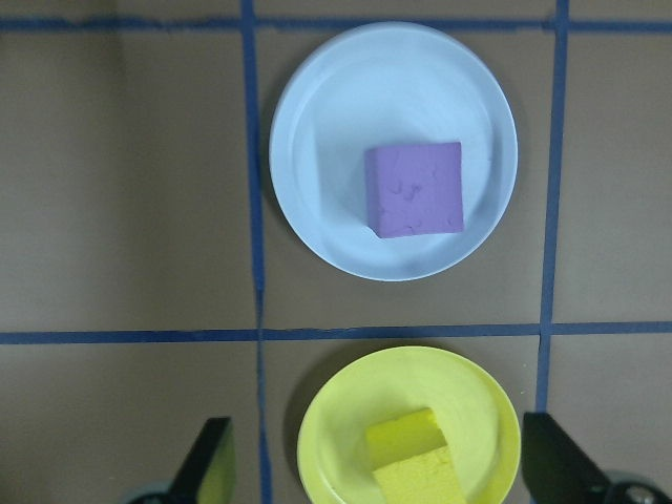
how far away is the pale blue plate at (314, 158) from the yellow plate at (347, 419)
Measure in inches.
Approx. 8.9in
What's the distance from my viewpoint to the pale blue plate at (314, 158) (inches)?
Approx. 15.1in
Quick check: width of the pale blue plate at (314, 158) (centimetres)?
Approx. 19.6cm
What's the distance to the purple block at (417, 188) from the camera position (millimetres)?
Approx. 328mm
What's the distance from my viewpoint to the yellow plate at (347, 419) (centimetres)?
Approx. 42.3cm
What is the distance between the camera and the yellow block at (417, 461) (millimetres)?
Approx. 368mm
